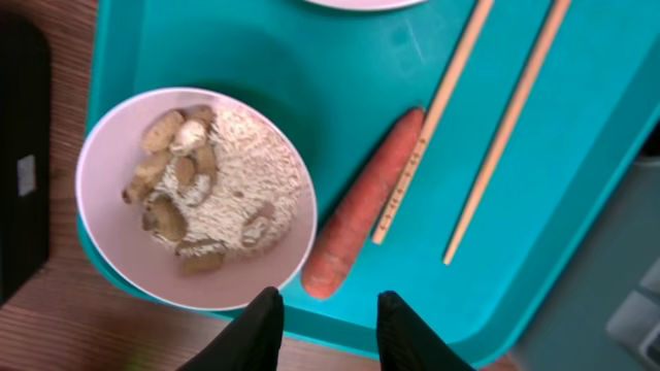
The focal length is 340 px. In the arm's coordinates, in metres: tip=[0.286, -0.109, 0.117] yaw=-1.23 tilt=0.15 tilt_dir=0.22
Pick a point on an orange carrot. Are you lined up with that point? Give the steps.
Orange carrot: at (340, 241)
Spot straight below the gripper: (326, 182)
Gap right in the picture ≈ 0.008 m
Gap up in the picture ≈ -0.028 m
Picture right, in the arm's axes = (cos(yaw), sin(yaw)) = (cos(-1.23), sin(-1.23)) = (0.334, -0.942)
Picture up, in the arm's axes = (-sin(yaw), cos(yaw)) = (0.942, 0.334)
Move = gap right × picture right + gap up × picture up = 0.008 × (0.334, -0.942) + (-0.028) × (0.942, 0.334) = (-0.024, -0.017) m
Target = tip + move = (0.286, -0.109) + (-0.024, -0.017) = (0.262, -0.126) m
Length of the move = √((-0.024)² + (-0.017)²) = 0.029 m
Lined up (within 0.02 m)? 0.029 ≥ 0.02, so no
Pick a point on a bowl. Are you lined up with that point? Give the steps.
Bowl: at (221, 290)
Spot straight below the gripper: (326, 182)
Gap right in the picture ≈ -0.061 m
Gap up in the picture ≈ -0.055 m
Picture right, in the arm's axes = (cos(yaw), sin(yaw)) = (cos(-1.23), sin(-1.23)) = (0.334, -0.942)
Picture up, in the arm's axes = (-sin(yaw), cos(yaw)) = (0.942, 0.334)
Move = gap right × picture right + gap up × picture up = -0.061 × (0.334, -0.942) + (-0.055) × (0.942, 0.334) = (-0.072, 0.039) m
Target = tip + move = (0.286, -0.109) + (-0.072, 0.039) = (0.214, -0.070) m
Length of the move = √((-0.072)² + 0.039²) = 0.082 m
Lined up (within 0.02 m)? 0.082 ≥ 0.02, so no
